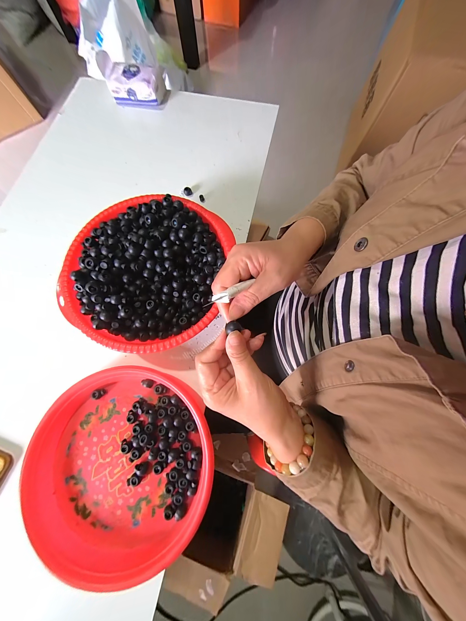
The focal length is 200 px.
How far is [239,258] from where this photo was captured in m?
0.186

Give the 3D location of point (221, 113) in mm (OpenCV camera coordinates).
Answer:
(-29, -495, 494)

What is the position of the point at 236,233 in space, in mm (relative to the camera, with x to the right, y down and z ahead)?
(7, -152, 385)

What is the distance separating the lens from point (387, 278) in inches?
6.69

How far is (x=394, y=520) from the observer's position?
6.82 inches

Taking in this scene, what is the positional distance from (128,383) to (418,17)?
1.729 meters

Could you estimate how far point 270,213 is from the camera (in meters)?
1.878

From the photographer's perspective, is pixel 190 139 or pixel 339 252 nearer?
pixel 339 252

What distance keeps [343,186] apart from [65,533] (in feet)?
1.903

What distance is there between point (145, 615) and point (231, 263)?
1.863 ft

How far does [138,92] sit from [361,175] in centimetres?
52.6

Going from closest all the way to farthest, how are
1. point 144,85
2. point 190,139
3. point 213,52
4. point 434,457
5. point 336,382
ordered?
1. point 434,457
2. point 336,382
3. point 144,85
4. point 190,139
5. point 213,52

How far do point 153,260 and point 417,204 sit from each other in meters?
0.283

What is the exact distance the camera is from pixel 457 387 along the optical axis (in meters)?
0.104

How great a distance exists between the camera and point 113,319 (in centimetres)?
25.9

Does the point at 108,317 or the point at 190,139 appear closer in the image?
the point at 108,317

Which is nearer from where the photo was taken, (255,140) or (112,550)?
(112,550)

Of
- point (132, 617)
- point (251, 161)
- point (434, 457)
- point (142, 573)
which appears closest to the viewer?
point (434, 457)

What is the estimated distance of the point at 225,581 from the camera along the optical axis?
0.433 metres

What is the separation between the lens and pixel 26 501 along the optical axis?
26.2 cm

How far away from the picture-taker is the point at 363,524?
19.8cm

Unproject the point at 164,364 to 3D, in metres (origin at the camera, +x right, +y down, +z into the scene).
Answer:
(-0.113, 0.089, 0.325)

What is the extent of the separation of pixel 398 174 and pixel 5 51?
8.152 feet
